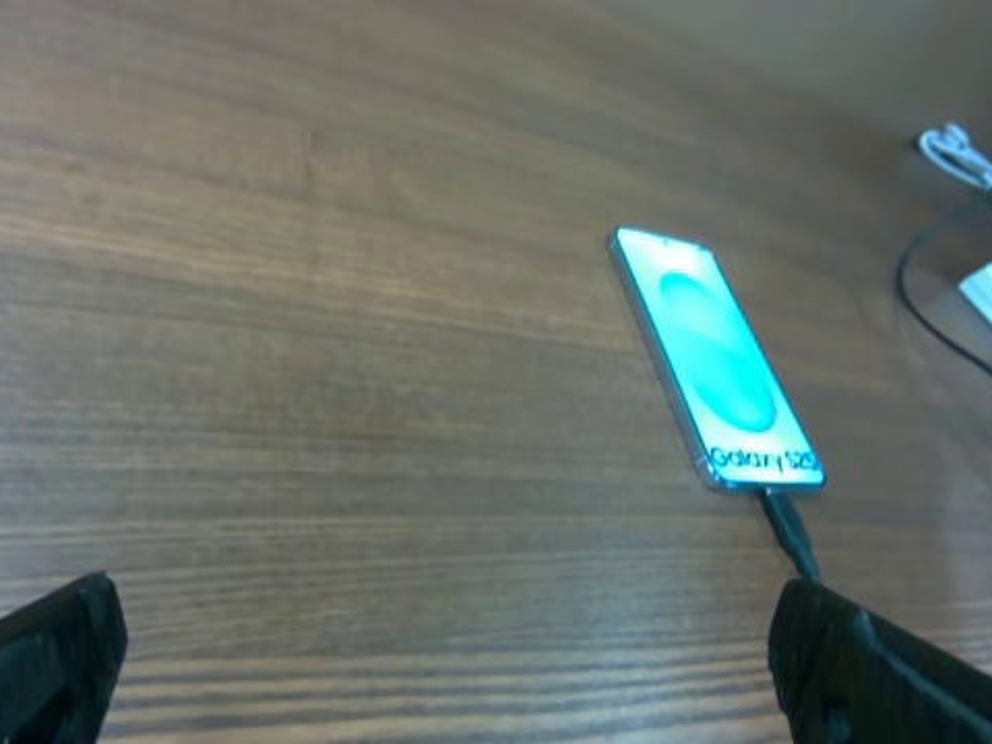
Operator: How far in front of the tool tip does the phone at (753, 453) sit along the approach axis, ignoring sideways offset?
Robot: 17.1cm.
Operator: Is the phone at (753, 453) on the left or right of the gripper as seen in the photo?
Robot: Right.
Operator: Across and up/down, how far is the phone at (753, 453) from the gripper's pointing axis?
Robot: Right: 12.7cm, down: 8.4cm.
